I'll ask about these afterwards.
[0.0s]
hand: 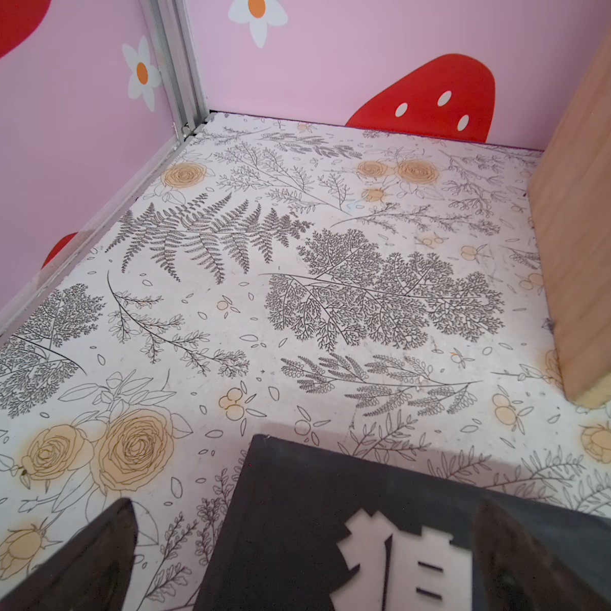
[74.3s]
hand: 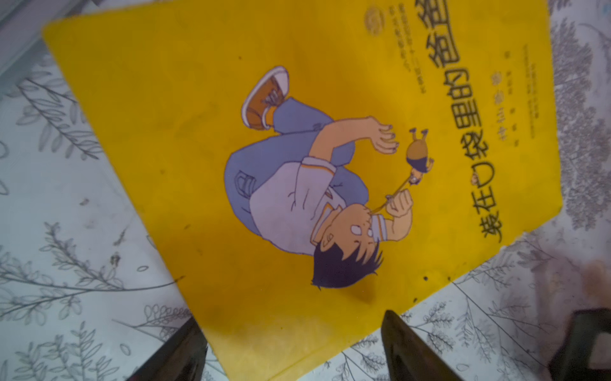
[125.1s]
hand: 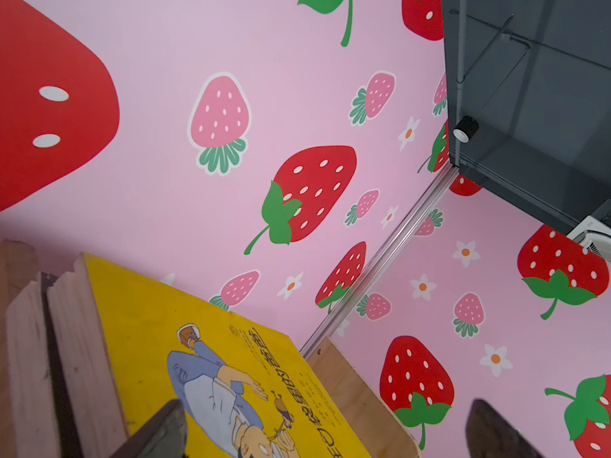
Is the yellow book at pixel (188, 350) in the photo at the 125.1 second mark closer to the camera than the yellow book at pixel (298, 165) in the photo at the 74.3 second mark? no
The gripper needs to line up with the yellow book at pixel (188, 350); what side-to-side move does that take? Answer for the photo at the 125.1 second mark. 0.068 metres to the left
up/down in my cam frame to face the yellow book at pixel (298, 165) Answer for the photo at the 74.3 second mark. up
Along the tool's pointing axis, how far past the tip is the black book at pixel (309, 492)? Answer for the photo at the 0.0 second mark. roughly 0.038 metres
